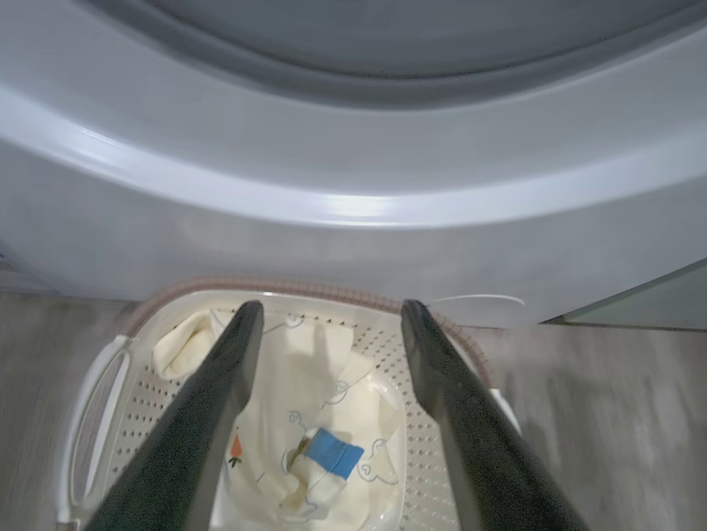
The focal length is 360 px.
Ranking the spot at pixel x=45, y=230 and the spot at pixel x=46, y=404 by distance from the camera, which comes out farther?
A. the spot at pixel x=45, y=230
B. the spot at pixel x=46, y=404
B.
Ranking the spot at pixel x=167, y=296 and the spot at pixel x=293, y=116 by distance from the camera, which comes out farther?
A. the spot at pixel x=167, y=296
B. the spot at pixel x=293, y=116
A.
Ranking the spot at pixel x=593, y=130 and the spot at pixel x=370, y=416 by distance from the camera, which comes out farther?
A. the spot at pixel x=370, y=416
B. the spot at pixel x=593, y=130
A.
